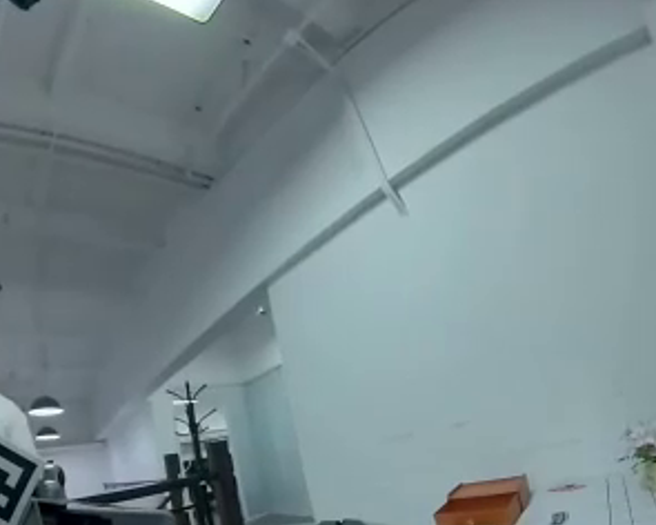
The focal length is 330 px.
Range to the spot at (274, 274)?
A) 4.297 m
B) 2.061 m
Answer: B) 2.061 m
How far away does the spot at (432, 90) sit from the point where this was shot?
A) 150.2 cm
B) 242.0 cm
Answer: A) 150.2 cm
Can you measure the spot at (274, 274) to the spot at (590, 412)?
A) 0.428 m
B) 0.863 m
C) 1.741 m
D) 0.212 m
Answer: C) 1.741 m
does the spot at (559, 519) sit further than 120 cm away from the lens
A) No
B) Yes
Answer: A) No
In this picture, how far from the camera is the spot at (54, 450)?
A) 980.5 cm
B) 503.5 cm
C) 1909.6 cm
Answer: B) 503.5 cm
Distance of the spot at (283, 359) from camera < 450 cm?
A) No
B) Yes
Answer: B) Yes
